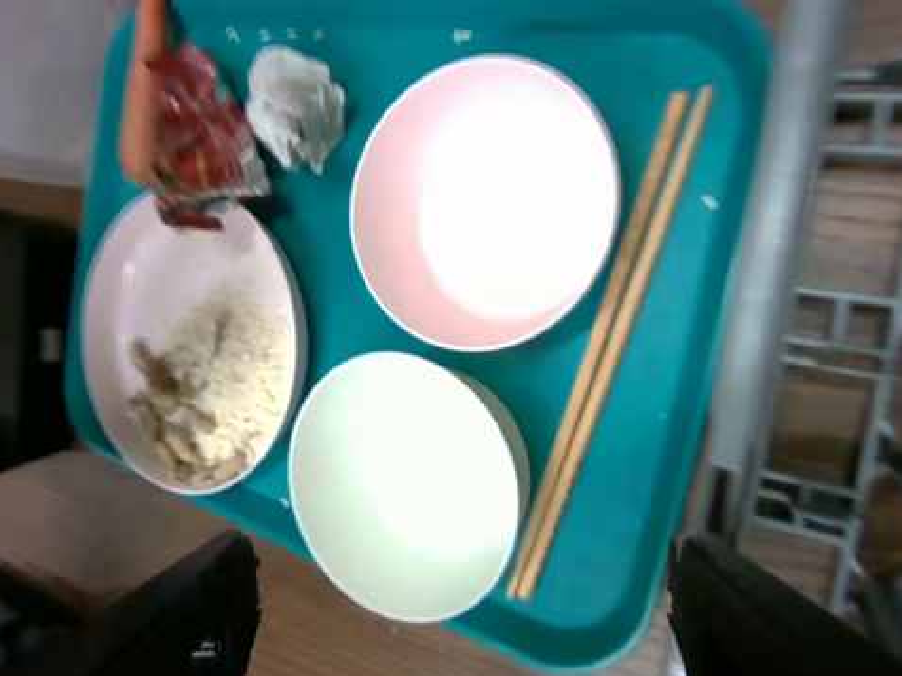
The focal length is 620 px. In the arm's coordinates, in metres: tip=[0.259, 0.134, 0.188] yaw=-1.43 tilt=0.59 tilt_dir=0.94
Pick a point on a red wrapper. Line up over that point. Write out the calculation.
Red wrapper: pixel (209, 171)
Going straight down, the gripper lands at: (654, 408)
Gap right in the picture ≈ -0.242 m
Gap up in the picture ≈ 0.120 m
Picture right, in the arm's axes = (cos(yaw), sin(yaw)) = (cos(-1.43), sin(-1.43)) = (0.140, -0.990)
Picture up, in the arm's axes = (-sin(yaw), cos(yaw)) = (0.990, 0.140)
Move = gap right × picture right + gap up × picture up = -0.242 × (0.140, -0.990) + 0.120 × (0.990, 0.140) = (0.085, 0.256) m
Goal = tip + move = (0.259, 0.134) + (0.085, 0.256) = (0.344, 0.390) m
Distance to move = √(0.085² + 0.256²) = 0.270 m
Already lined up (within 0.02 m)? 0.270 ≥ 0.02, so no
